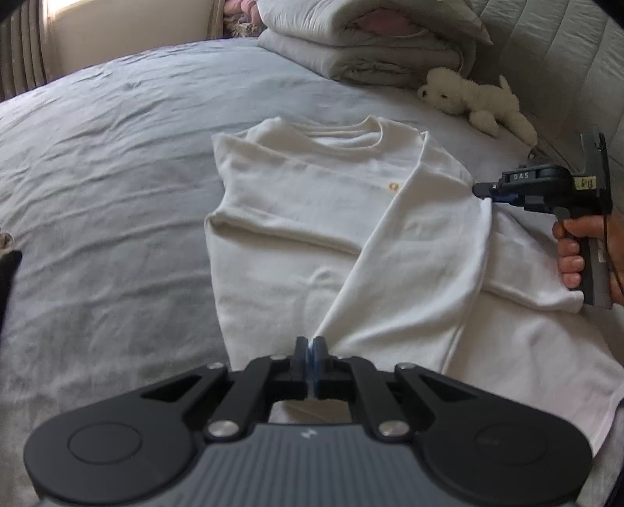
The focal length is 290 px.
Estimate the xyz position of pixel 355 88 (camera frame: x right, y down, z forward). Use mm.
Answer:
(101, -398, 527)

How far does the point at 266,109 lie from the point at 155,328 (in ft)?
1.197

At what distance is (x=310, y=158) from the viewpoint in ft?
0.972

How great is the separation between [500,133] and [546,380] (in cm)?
60.0

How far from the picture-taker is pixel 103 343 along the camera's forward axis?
0.483 feet

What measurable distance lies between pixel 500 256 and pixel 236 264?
239mm

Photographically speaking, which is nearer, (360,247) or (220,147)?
(360,247)

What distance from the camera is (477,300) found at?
7.98 inches

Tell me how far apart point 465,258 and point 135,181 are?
0.318 m

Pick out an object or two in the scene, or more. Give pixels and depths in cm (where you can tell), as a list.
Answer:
- quilted headboard (554, 51)
- white plush dog (476, 103): 48.2 cm
- grey bed (109, 187): 24.0 cm
- whole white sweatshirt (312, 234): 21.4 cm

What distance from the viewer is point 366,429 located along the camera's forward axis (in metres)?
0.064

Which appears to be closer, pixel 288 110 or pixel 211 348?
pixel 211 348

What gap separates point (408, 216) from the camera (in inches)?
9.72

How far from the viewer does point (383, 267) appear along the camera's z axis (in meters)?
0.202

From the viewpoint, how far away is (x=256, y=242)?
0.210 metres

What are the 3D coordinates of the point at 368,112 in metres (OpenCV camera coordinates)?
(0.103, -0.274, 0.433)

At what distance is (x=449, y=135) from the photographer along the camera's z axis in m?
0.435

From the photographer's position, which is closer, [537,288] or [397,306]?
[397,306]
